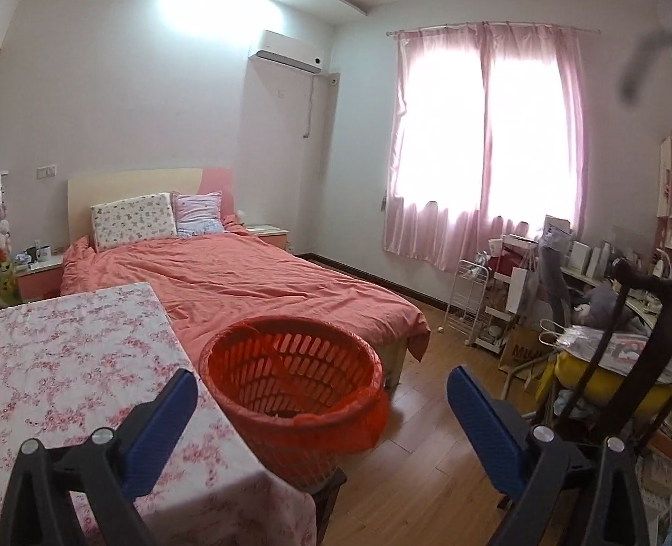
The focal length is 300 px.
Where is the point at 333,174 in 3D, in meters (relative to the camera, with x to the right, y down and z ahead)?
(-0.022, -1.093, 3.263)

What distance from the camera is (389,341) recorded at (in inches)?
48.14

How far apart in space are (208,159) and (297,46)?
1.536 metres

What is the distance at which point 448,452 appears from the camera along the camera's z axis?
42.22 inches

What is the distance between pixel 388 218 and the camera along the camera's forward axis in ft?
9.170

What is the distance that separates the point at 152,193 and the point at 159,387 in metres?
2.302

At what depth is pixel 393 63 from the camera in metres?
2.543

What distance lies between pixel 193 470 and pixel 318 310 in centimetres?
95.5

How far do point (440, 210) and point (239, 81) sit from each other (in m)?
2.230

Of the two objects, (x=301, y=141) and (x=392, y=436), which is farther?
(x=301, y=141)

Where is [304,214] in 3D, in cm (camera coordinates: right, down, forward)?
(-35.6, -68.1, 346.5)

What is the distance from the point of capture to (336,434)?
33.7 cm

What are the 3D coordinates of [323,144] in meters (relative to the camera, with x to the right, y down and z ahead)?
(-0.138, -1.492, 3.310)

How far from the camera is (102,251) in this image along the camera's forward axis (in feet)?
5.458

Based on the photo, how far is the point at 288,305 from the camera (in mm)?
1231

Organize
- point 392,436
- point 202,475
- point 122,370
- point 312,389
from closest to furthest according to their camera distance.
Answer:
1. point 202,475
2. point 122,370
3. point 312,389
4. point 392,436

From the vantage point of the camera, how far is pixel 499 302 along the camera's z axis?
192.2 centimetres

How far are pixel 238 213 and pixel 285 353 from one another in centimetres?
244.1

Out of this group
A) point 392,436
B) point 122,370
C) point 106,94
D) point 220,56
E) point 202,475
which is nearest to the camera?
point 202,475

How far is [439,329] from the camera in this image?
7.192 ft

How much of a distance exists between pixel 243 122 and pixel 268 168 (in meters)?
0.560
